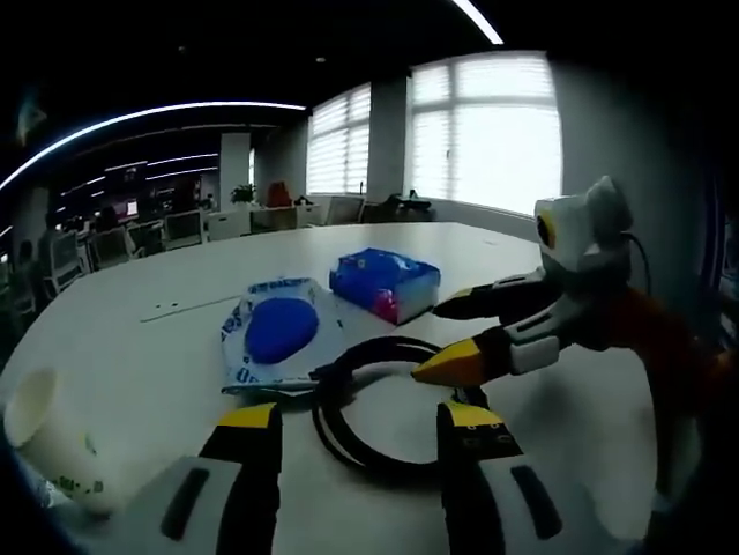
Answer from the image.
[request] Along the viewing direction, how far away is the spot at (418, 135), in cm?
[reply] 239 cm
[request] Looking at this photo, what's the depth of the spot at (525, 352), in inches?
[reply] 4 in
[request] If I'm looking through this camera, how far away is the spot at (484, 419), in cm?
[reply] 9 cm
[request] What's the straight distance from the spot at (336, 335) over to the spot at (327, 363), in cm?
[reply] 4 cm
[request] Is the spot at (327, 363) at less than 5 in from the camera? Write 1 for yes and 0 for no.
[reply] 0
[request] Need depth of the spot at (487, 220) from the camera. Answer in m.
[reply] 2.02 m
